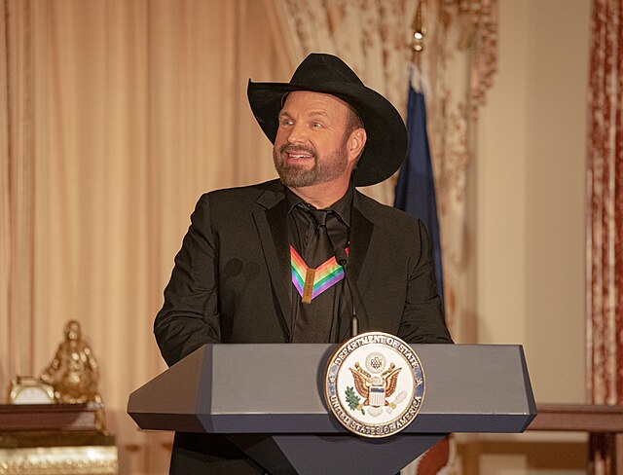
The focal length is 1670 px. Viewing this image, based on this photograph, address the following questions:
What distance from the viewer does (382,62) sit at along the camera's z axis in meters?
8.76

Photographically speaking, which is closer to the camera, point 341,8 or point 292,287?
point 292,287

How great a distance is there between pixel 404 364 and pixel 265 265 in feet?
3.16

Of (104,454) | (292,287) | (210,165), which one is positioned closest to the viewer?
(292,287)

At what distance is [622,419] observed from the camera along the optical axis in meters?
7.19

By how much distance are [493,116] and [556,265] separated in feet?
2.80

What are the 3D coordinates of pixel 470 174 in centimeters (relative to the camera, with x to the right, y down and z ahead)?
(84, -33, 885)

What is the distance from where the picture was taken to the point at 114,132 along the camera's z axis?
857cm

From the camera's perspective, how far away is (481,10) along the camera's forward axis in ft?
28.2

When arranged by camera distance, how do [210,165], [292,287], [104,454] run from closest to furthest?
[292,287], [104,454], [210,165]

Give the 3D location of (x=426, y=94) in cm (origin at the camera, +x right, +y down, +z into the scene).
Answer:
(59, -73, 855)

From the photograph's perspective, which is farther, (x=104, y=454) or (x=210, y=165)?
(x=210, y=165)

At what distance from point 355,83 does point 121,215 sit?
4620mm

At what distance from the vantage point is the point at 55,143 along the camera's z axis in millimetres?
8504

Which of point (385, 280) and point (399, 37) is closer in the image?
point (385, 280)

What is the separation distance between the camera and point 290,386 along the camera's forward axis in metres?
2.68

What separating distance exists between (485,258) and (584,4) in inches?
57.6

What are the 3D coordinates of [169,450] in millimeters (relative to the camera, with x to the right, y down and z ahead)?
(-714, 1072, 8429)

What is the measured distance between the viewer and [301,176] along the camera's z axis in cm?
382

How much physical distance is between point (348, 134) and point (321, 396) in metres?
1.46

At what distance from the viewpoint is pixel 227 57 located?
344 inches

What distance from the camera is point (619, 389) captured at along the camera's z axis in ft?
27.6

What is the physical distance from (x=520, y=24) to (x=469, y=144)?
714mm
